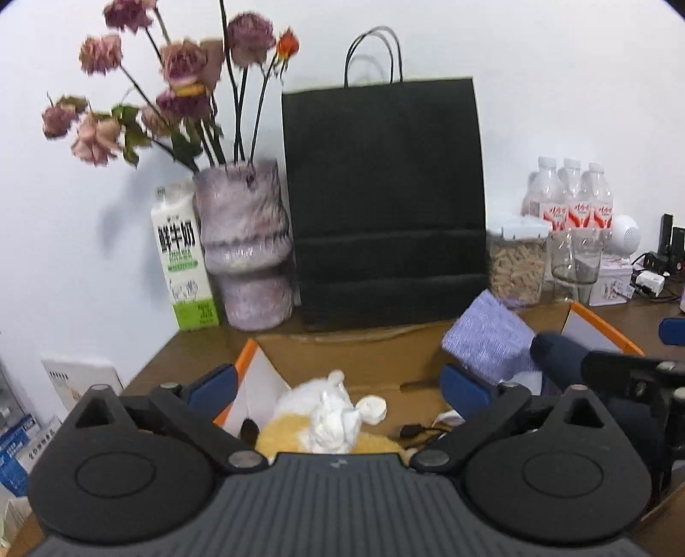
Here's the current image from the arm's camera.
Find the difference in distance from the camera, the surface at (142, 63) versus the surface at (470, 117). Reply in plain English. 8.3 cm more distance.
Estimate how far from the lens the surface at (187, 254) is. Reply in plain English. Around 44.9 cm.
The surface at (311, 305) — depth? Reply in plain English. Close to 43.9 cm.
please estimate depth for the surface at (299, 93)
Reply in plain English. About 35.7 cm.
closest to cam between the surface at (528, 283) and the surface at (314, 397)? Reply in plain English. Looks like the surface at (314, 397).
